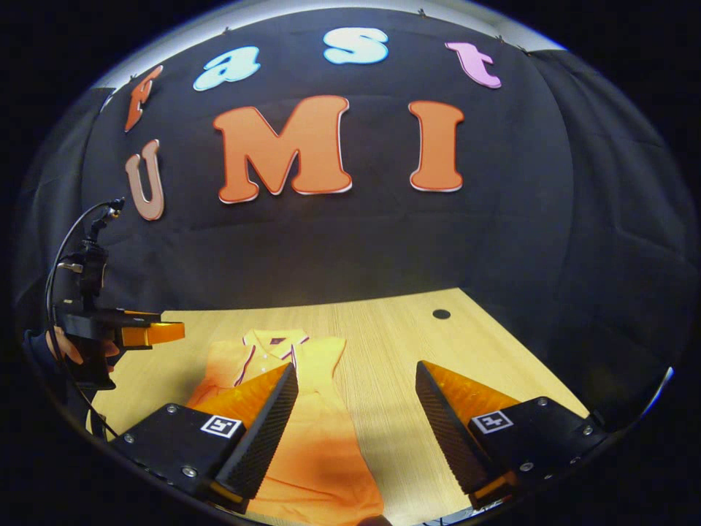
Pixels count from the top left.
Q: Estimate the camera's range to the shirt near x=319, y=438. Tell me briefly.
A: From where the picture was taken, the shirt near x=319, y=438 is about 26.3 cm away.
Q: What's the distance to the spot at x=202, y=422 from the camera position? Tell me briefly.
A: The spot at x=202, y=422 has a depth from the camera of 5.7 cm.
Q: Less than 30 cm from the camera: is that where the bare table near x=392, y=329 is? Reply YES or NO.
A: NO
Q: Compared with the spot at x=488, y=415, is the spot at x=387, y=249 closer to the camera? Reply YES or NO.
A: NO
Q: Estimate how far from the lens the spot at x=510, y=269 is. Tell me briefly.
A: The depth of the spot at x=510, y=269 is 66.5 cm.
